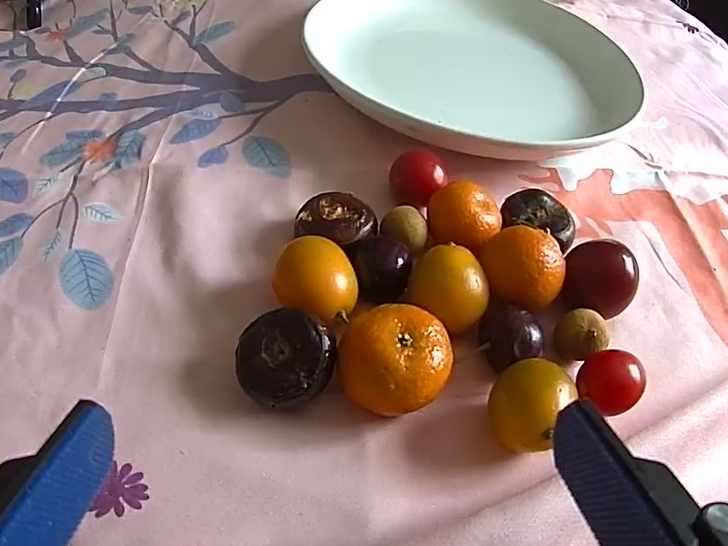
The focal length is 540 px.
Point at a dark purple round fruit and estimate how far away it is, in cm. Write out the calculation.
Pixel: (284, 351)
Endpoints: (285, 308), (285, 407)
Size in the image = 407 - 308 = 99 px
Real size ≈ 3.9 cm
Distance = focal length × real size / size in the image = 540 × 3.9 / 99 = 21.3 cm
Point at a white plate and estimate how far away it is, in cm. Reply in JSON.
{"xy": [461, 64], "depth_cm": 38.8}
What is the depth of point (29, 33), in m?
0.47
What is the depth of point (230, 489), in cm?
18.6
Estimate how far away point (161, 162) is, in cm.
31.1
